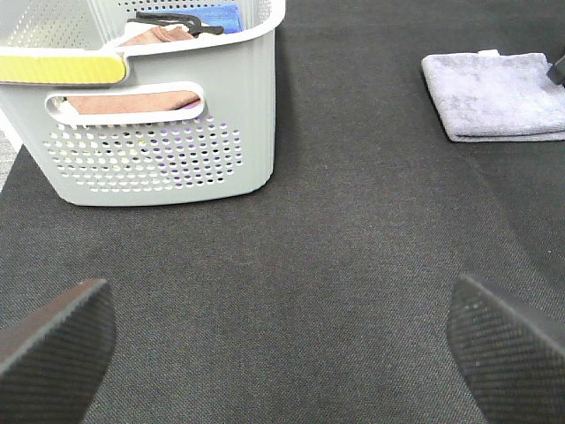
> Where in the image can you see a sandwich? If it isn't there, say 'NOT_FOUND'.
NOT_FOUND
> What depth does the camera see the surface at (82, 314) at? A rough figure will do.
9 centimeters.
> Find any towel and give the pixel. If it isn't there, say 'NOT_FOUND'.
(494, 92)
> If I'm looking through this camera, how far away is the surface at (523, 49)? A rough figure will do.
60 centimeters.
